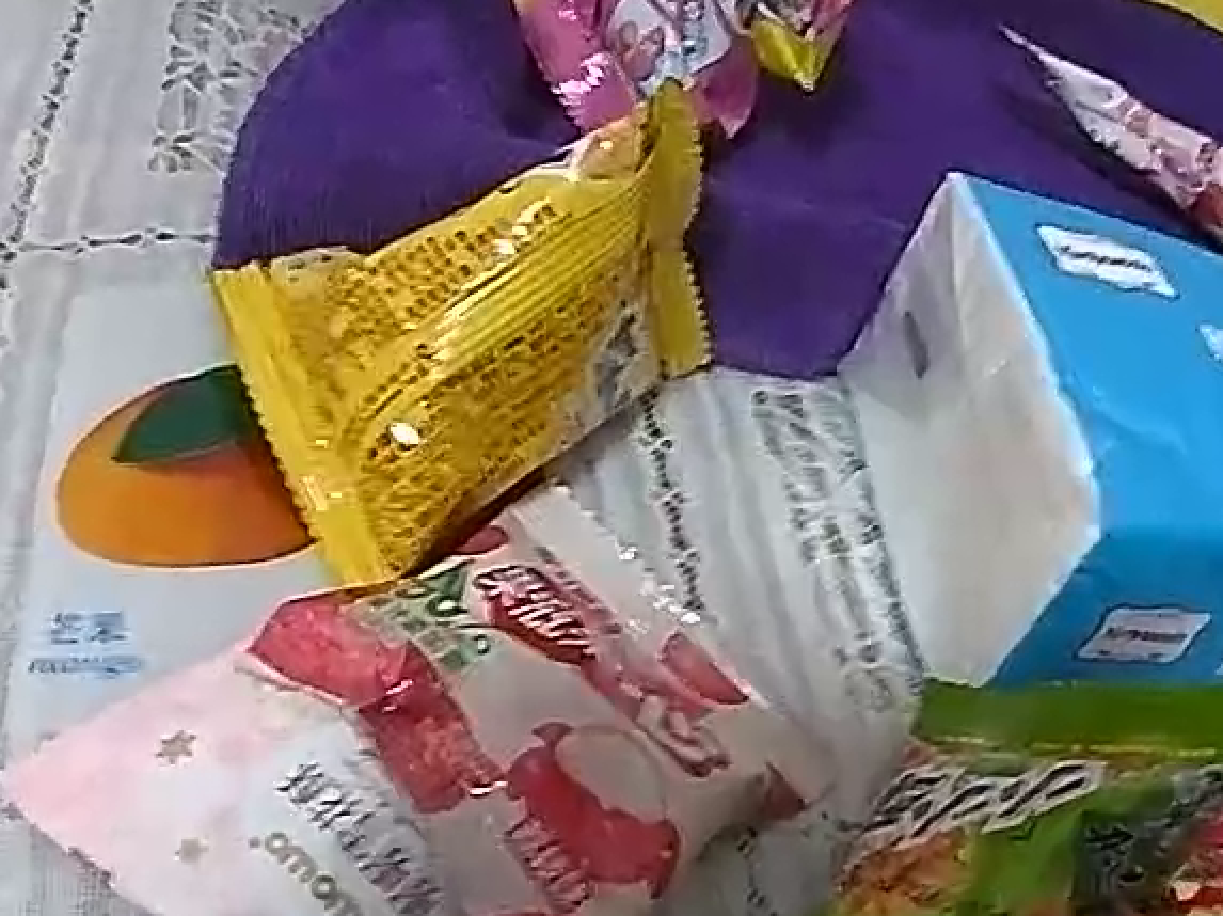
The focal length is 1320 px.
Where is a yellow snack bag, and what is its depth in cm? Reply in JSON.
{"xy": [466, 344], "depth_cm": 19.1}
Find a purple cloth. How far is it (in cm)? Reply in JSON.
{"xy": [797, 131], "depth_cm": 32.4}
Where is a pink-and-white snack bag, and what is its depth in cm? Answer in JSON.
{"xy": [455, 835], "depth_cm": 15.7}
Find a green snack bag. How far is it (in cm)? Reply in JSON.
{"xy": [989, 899], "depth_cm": 15.0}
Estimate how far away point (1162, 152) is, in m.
0.342
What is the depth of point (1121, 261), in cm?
21.6
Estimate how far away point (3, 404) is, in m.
0.206
